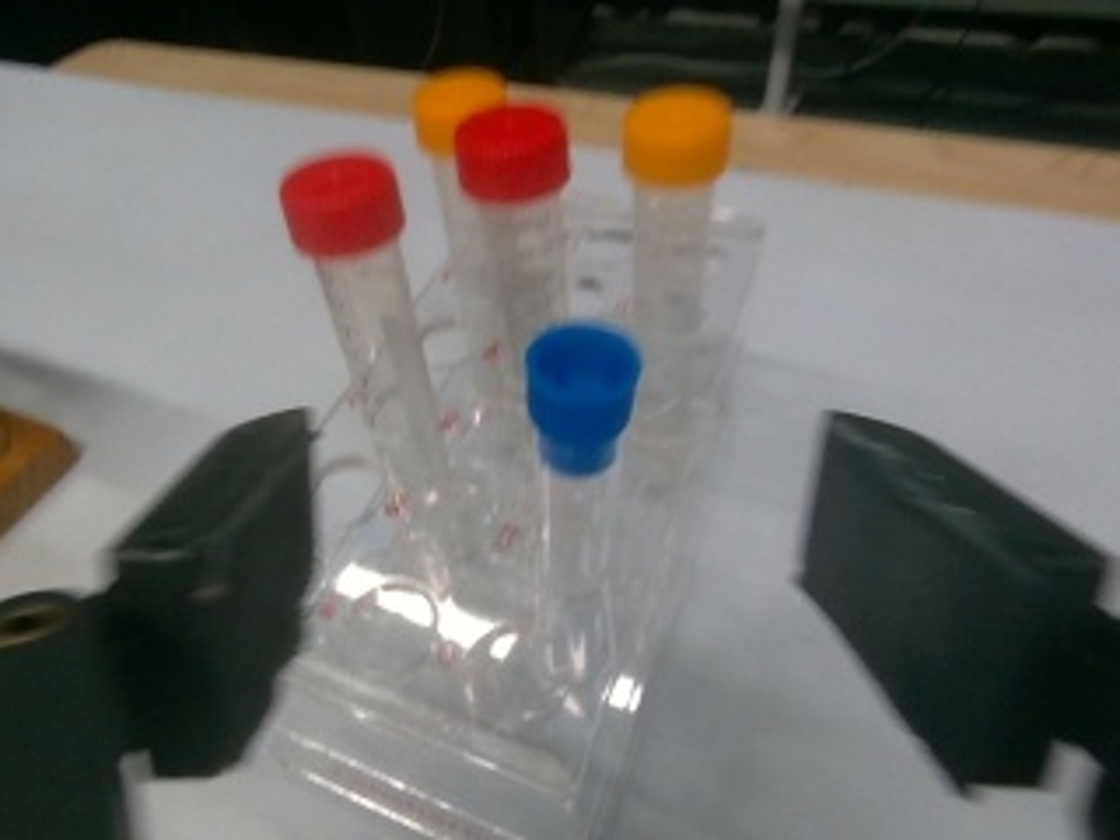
Query: Tell me if the red cap located at 341,190 would slide into a 3.8 centimetres opening without touching the sides. Answer yes or no.
Result: Yes
Query: The blue cap located at 582,355: how long in centimetres?
Result: 2.2 centimetres
Query: How wide is the blue cap located at 582,355 where the fingers would close on it in centimetres?
Result: 1.4 centimetres
